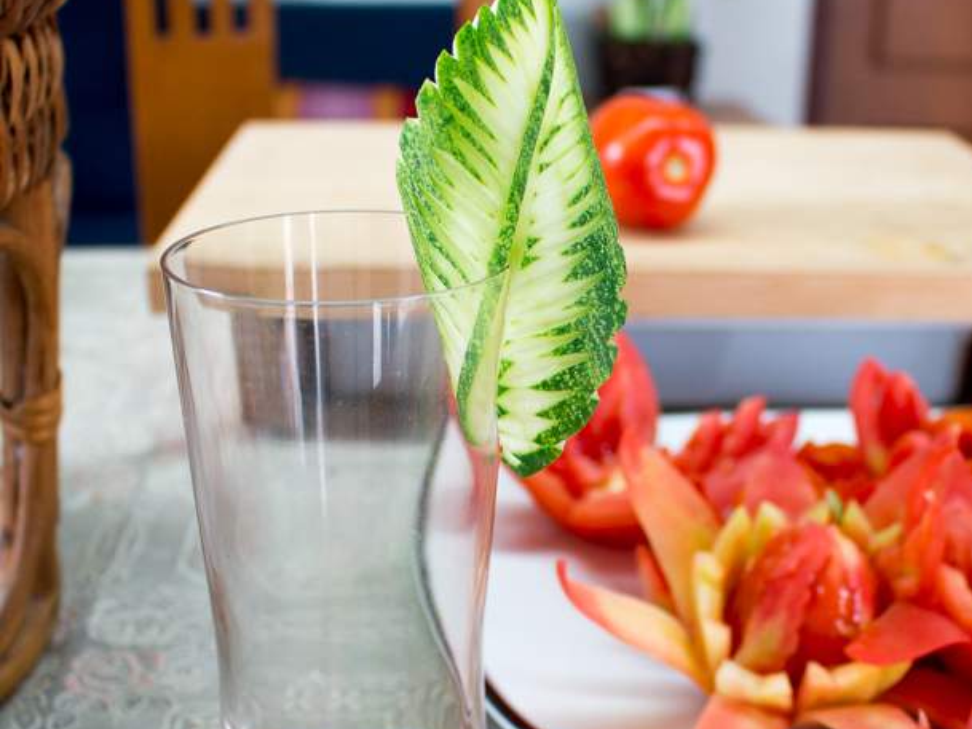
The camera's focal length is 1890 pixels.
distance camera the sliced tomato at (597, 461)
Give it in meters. 0.558m
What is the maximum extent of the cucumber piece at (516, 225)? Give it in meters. 0.093m
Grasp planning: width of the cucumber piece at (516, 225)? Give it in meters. 0.040m
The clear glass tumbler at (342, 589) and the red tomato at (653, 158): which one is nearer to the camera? the clear glass tumbler
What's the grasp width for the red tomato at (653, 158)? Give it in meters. 0.066m
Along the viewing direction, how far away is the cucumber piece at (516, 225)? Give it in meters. 0.370m
